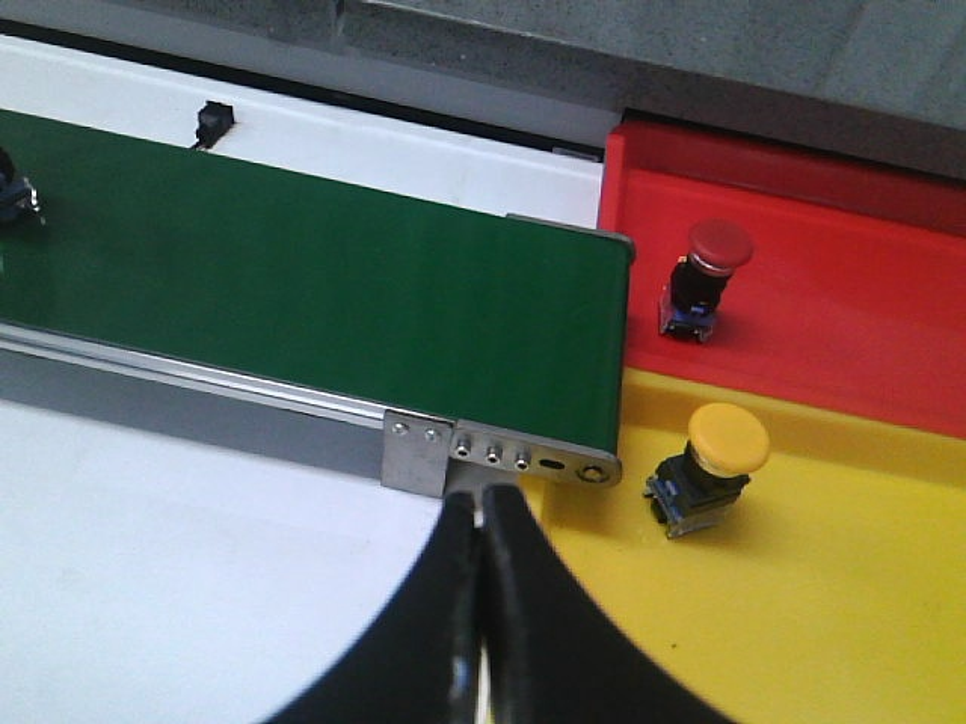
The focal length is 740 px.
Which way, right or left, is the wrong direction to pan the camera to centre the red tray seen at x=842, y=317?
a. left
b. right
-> a.
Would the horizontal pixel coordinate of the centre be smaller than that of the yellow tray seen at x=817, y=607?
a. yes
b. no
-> a.
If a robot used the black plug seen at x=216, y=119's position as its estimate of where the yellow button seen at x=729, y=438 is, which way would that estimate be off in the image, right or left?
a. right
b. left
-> b.
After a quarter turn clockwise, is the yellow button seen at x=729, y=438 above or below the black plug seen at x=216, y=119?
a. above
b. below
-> b.
